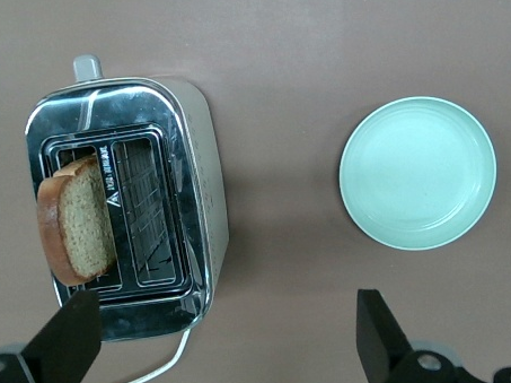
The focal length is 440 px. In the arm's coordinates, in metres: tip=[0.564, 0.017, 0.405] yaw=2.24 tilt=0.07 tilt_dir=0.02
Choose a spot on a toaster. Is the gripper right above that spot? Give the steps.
Toaster: pixel (147, 129)
Spot straight below the gripper: (262, 136)
Error right in the image: about -0.098 m
Error up in the image: about 0.036 m
Image right, in the arm's axes = (cos(yaw), sin(yaw)) = (cos(2.24), sin(2.24)) = (-0.620, 0.784)
Image up, in the arm's axes = (-sin(yaw), cos(yaw)) = (-0.784, -0.620)
Move = error right * image right + error up * image up = -0.098 * (-0.620, 0.784) + 0.036 * (-0.784, -0.620) = (0.033, -0.099) m
Target = tip + move = (0.564, 0.017) + (0.033, -0.099) = (0.597, -0.082) m
Length of the move = sqrt(0.033^2 + (-0.099)^2) = 0.104 m
Lined up (within 0.02 m)? 0.104 >= 0.02, so no
